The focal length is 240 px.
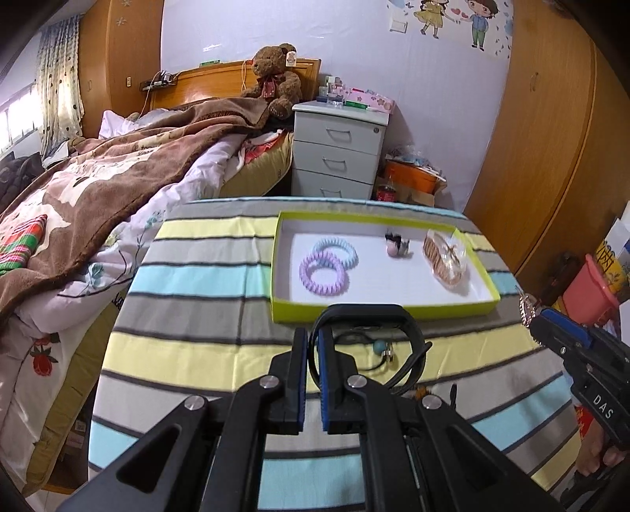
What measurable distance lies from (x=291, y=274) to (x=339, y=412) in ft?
0.701

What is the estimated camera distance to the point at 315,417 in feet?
0.559

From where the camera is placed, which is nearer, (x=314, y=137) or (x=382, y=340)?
(x=382, y=340)

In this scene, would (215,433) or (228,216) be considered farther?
(228,216)

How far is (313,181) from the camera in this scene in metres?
1.074

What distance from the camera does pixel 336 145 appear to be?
3.023ft

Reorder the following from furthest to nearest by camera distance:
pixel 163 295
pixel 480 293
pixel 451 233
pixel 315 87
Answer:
pixel 315 87 > pixel 451 233 > pixel 480 293 > pixel 163 295

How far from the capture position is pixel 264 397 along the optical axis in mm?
71

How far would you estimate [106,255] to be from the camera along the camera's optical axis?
0.350m

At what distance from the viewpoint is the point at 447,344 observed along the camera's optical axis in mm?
225

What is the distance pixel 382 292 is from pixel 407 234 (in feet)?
0.416

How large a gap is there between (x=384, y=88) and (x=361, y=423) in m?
1.487

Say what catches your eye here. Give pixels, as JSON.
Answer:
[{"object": "black bangle", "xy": [366, 311]}]

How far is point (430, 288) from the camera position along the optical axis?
279mm

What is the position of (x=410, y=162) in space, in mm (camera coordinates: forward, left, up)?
(1150, -540, 598)

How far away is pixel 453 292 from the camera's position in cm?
28.0

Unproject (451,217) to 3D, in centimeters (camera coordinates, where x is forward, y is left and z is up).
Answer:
(42.0, -28.2, 10.7)

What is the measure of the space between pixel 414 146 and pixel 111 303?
1.514 meters
